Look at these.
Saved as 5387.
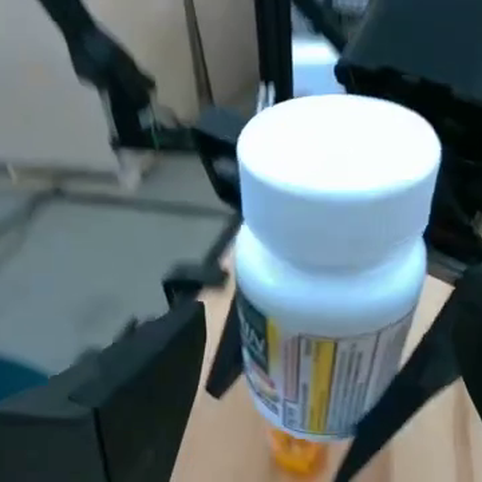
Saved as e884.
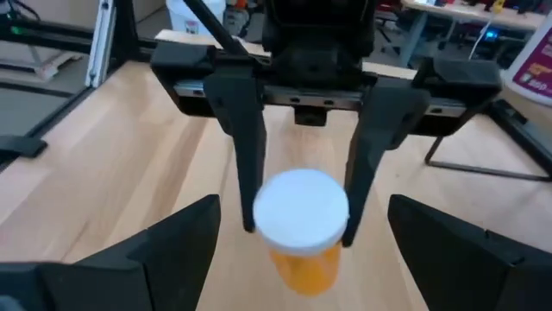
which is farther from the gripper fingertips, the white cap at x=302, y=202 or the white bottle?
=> white bottle
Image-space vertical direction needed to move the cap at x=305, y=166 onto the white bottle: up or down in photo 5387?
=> down
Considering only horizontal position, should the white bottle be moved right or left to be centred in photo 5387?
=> left
